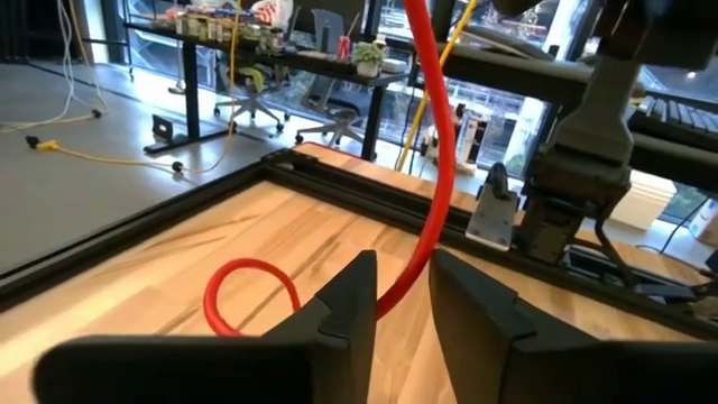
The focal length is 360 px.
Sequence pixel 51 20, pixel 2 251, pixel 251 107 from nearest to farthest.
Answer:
1. pixel 2 251
2. pixel 251 107
3. pixel 51 20

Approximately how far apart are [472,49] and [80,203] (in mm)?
1908

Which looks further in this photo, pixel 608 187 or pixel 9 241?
pixel 9 241

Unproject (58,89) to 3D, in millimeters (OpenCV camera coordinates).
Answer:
(-2670, -1024, 3161)

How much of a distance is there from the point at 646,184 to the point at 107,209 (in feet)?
10.449

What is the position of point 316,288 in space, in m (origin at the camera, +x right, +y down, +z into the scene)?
(-0.041, 0.076, 0.330)

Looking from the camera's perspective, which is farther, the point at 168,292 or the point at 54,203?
the point at 54,203

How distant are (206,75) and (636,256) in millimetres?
3818

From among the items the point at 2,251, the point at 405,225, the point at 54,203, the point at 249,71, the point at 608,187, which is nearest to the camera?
the point at 608,187

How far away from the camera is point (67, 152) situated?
2.186 meters

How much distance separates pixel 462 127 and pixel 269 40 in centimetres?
165.6

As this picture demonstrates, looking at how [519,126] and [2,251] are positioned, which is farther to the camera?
[519,126]

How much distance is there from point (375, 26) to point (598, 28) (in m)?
3.013

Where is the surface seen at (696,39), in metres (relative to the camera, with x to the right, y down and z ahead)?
(0.183, -0.091, 0.198)

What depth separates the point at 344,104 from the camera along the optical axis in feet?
9.019

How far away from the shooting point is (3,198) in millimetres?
1682

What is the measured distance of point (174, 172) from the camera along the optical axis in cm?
217.8

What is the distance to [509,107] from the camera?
9.509ft

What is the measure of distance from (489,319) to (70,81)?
4.420 meters

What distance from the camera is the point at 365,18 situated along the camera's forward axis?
2.905m

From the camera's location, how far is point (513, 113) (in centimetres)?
290.4

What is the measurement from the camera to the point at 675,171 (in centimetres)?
60.7

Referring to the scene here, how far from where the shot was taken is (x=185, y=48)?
2.296 m
